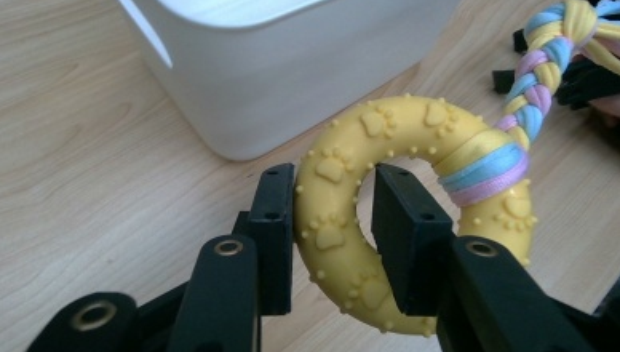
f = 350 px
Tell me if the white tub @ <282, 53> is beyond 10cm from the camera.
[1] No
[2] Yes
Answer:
[2] Yes
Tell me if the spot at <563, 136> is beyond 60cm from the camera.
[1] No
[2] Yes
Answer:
[1] No
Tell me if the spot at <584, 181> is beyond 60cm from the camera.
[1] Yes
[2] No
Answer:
[2] No
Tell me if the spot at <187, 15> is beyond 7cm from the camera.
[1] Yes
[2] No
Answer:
[1] Yes
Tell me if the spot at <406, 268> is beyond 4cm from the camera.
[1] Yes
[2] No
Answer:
[1] Yes
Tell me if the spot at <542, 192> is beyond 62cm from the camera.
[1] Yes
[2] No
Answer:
[2] No
